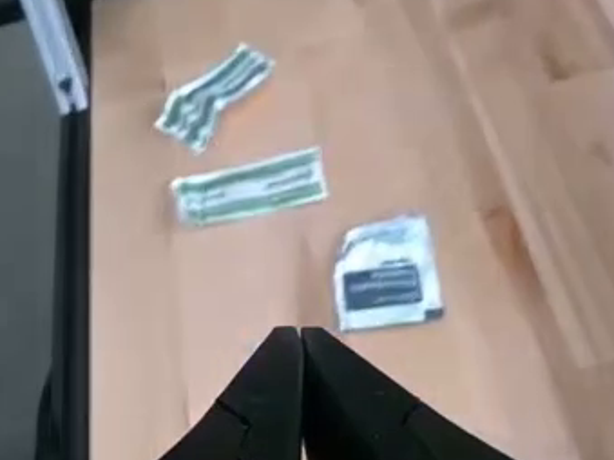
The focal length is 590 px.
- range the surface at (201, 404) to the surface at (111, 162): 16.6 centimeters.
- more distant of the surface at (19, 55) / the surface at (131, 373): The surface at (19, 55).
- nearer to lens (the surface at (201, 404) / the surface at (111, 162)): The surface at (201, 404).
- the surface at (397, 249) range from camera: 29.9 centimeters.
